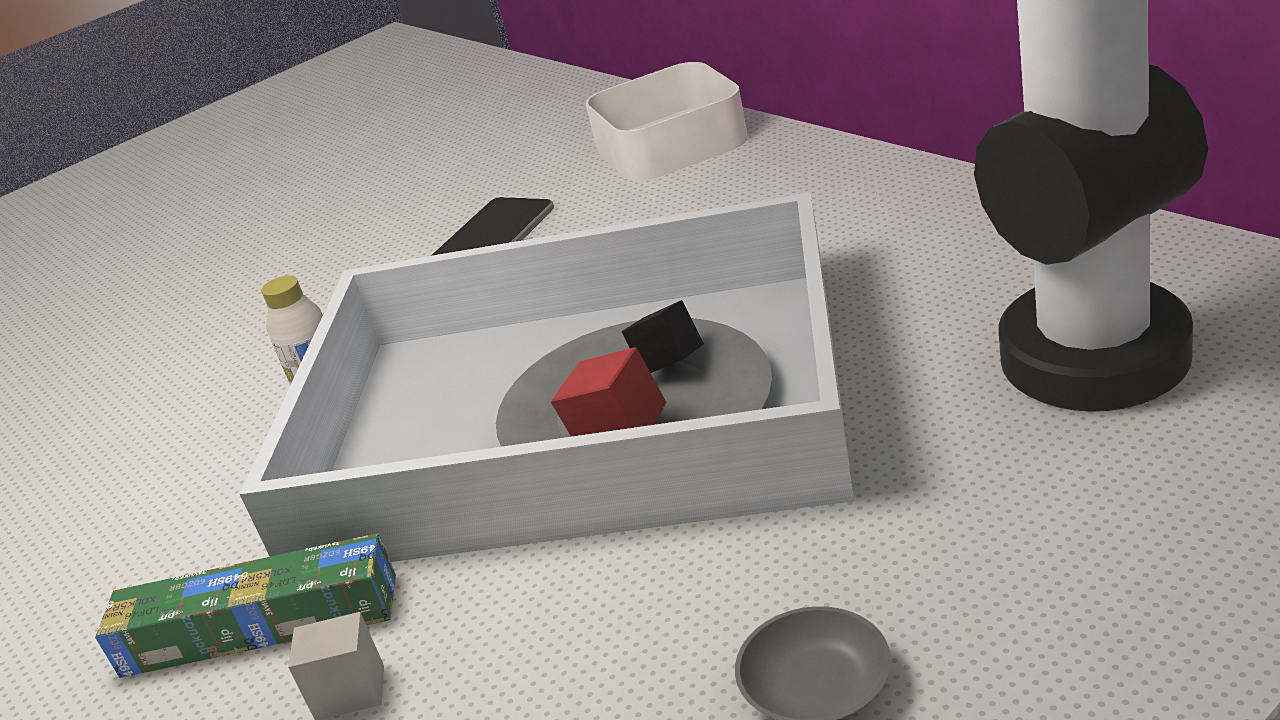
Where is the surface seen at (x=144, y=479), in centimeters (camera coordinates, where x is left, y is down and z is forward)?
(39.8, 9.6, 106.5)

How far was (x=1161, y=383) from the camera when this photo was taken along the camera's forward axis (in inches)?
34.41

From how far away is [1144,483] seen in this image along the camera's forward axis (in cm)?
81.9

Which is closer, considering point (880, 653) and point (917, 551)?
point (880, 653)

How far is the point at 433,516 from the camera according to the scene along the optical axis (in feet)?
2.907

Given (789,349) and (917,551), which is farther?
(789,349)

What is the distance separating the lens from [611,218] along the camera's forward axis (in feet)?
4.191

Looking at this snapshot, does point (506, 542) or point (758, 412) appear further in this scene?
point (506, 542)

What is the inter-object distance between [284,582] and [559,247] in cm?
37.7

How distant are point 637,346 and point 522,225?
332 mm

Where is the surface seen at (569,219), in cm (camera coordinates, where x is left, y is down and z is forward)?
(6.9, -13.7, 129.5)

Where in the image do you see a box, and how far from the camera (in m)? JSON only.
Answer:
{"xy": [244, 605], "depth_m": 0.844}

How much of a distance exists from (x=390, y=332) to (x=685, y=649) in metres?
0.483

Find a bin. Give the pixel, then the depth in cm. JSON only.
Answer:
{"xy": [673, 134], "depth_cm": 131.6}

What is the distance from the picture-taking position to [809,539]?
841 millimetres

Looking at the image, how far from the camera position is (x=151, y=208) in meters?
1.553

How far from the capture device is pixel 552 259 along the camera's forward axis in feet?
3.623

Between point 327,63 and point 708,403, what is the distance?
1.118m

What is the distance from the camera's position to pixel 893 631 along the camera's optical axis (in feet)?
2.497
